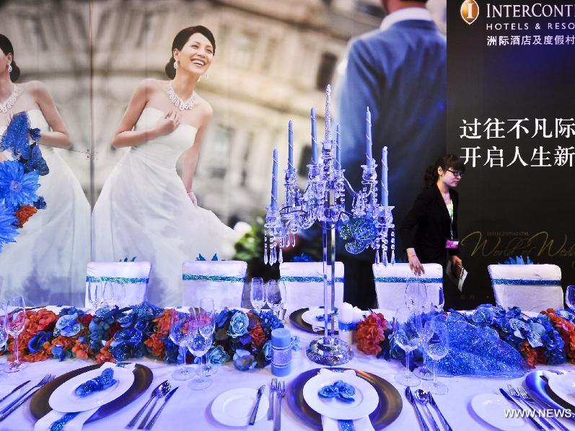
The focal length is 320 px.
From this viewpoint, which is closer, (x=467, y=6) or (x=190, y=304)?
(x=190, y=304)

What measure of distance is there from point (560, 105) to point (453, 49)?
106 centimetres

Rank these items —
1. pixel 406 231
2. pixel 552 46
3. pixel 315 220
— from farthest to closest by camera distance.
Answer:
pixel 552 46 > pixel 406 231 > pixel 315 220

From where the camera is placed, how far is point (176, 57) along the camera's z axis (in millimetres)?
3103

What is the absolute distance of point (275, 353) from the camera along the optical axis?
39.7 inches

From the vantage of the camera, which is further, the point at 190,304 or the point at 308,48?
the point at 308,48

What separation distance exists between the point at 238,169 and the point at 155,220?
954 millimetres

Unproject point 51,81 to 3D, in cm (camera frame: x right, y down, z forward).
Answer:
(-223, -127, 305)

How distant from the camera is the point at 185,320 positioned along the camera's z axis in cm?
99

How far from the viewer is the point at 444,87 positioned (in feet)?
9.59

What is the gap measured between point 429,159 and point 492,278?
53.8 inches

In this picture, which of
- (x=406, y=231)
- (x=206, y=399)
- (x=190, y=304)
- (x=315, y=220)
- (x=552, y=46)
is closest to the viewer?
(x=206, y=399)

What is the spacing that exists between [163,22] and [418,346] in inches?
137

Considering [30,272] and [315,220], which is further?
[30,272]

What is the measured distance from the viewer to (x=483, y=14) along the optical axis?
288 cm

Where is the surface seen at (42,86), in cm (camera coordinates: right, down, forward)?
(-231, -122, 304)

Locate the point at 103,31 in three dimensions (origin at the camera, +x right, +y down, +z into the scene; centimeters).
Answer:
(-179, -180, 314)

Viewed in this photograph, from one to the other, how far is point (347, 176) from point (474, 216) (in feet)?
3.93

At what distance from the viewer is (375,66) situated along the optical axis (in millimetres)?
2990

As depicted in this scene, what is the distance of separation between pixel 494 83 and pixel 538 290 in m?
1.98

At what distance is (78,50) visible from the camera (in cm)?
310

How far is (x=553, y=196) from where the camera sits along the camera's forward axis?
9.31 ft

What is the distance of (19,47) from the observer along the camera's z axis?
3040 mm
